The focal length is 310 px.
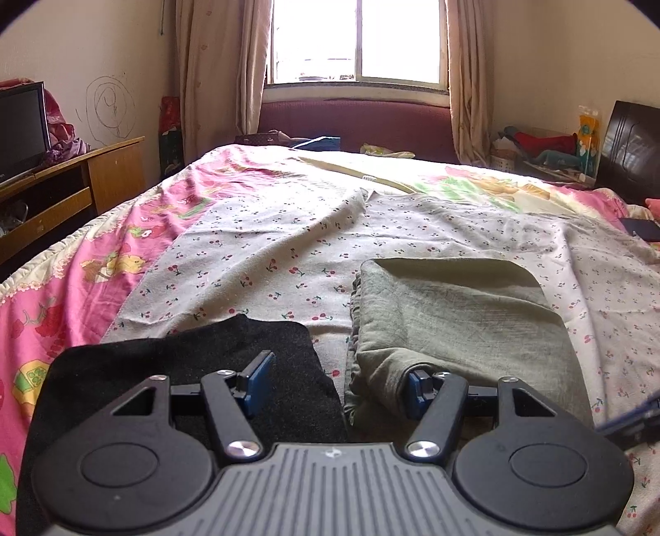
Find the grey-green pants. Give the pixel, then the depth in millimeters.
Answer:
(458, 326), 220 millimeters

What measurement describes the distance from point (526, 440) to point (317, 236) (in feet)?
1.22

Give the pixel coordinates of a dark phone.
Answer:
[642,229]

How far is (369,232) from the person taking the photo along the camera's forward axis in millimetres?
462

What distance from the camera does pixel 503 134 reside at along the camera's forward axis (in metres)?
1.79

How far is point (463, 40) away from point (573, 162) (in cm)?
113.2

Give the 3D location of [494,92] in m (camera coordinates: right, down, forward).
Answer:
(1.244, -1.493, 1.771)

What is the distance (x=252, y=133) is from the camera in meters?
1.86

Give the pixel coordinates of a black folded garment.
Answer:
(198,371)

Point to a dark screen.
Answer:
(21, 128)

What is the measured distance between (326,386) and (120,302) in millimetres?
246

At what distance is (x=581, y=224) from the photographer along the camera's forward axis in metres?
0.57

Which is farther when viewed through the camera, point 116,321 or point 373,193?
point 373,193

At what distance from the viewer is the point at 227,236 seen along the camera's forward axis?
40.8cm

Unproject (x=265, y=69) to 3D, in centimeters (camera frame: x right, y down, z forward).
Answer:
(-46.5, -152.8, 172.8)

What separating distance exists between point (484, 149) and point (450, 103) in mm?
416

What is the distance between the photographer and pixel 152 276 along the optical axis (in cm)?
31.6

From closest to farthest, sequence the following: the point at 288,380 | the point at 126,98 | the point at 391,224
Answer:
the point at 288,380 → the point at 391,224 → the point at 126,98

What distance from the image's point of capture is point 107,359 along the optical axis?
159 millimetres

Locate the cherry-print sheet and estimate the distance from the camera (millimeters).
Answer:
[264, 256], 336 millimeters

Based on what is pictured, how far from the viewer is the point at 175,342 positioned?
0.20 meters

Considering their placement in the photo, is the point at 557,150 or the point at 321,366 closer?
the point at 321,366

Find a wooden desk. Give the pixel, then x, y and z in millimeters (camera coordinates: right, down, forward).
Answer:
(99,173), at (-887, -432, 867)
